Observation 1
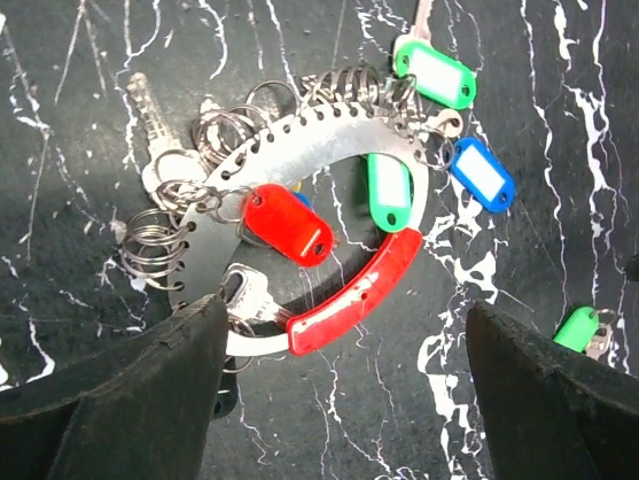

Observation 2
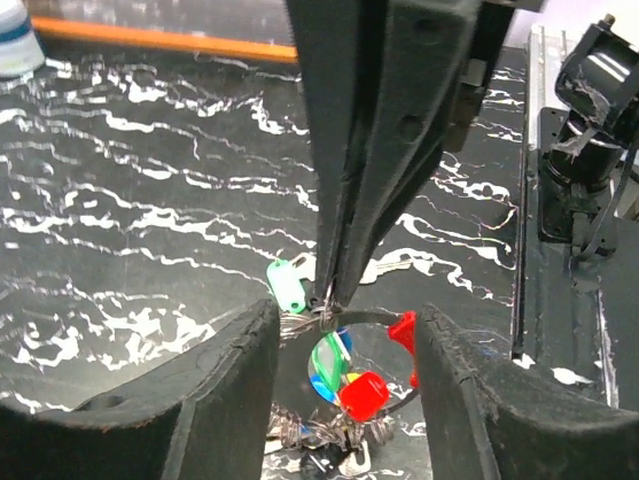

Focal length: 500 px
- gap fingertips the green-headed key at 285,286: 250 mm
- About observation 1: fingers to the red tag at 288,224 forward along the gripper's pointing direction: 58 mm
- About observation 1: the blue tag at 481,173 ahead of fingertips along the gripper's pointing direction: 113 mm
